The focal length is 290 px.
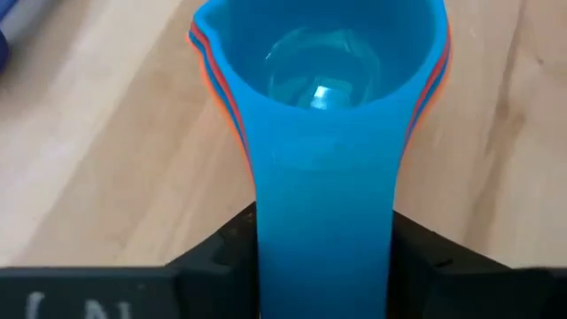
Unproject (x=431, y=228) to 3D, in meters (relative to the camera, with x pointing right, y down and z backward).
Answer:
(0.065, 0.029, -0.127)

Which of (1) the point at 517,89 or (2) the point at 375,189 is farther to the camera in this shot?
(1) the point at 517,89

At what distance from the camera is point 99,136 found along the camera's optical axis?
154 millimetres

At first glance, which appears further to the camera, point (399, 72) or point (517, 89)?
point (517, 89)

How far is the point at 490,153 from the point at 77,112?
0.217 meters

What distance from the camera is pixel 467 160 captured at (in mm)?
134

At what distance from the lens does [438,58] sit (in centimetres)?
8.5

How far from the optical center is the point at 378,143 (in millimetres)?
78

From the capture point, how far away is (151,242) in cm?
13.5

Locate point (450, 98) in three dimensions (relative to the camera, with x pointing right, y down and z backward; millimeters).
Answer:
(84, -32, -145)

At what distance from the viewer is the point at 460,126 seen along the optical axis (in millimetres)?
140

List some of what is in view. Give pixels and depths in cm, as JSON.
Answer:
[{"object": "blue handle", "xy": [323, 239], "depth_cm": 7.5}]

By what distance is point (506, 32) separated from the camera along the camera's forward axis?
6.06 inches

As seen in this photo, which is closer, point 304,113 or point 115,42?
point 304,113

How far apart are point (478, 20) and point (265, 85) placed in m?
0.128

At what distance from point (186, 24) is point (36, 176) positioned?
0.388 ft

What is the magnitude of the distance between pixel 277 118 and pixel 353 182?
0.090 ft

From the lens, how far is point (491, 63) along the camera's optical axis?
0.489 ft
